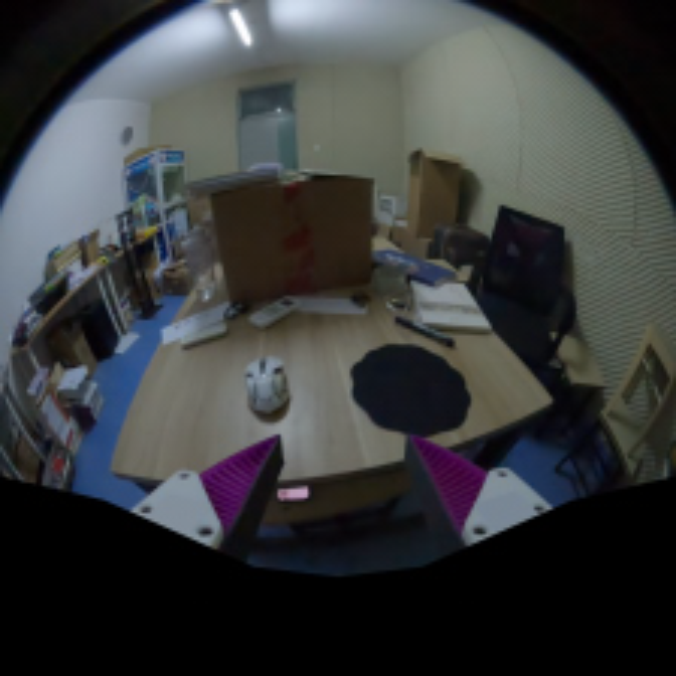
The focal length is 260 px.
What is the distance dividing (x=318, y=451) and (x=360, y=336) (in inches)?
10.79

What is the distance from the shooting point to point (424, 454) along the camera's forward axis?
12.3 cm

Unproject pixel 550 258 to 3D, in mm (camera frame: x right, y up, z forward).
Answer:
(1156, 431, 1027)

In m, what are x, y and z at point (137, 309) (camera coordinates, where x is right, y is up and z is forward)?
(-2.171, 0.301, 2.214)

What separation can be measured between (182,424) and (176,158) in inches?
152.83

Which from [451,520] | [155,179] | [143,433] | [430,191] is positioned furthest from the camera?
[155,179]

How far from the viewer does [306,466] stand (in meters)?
0.32

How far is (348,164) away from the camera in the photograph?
314.9 cm

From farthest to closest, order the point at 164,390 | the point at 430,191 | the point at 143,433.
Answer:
the point at 430,191
the point at 164,390
the point at 143,433

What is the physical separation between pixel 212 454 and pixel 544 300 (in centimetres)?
157.6

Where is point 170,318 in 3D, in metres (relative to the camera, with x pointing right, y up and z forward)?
(-1.603, 0.180, 2.147)

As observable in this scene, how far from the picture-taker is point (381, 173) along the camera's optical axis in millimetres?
3258

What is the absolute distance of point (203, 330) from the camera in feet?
1.89

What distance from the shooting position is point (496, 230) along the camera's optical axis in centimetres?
123.1

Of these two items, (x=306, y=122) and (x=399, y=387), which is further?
(x=306, y=122)

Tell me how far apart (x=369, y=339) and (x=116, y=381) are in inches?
77.91

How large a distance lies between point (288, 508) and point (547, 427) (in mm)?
1418

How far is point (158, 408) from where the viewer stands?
0.39 meters

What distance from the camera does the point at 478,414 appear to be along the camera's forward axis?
36.3 centimetres

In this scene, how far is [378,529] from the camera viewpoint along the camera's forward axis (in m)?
0.82

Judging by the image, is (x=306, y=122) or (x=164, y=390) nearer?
(x=164, y=390)

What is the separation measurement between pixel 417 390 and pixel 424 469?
1.040 ft
